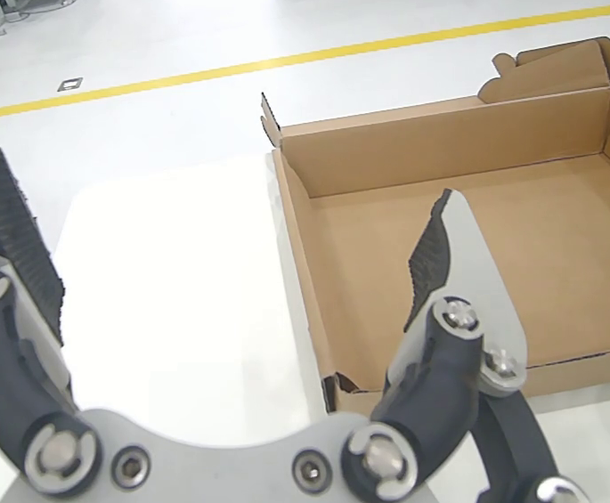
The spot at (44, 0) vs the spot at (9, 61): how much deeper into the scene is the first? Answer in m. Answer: 0.65
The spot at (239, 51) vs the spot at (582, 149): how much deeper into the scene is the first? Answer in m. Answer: 1.61
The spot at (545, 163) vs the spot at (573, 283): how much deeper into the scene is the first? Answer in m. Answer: 0.09
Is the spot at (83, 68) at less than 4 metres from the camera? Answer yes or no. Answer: yes
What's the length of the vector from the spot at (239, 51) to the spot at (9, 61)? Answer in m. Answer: 1.50
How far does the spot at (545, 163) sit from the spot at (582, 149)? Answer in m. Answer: 0.04
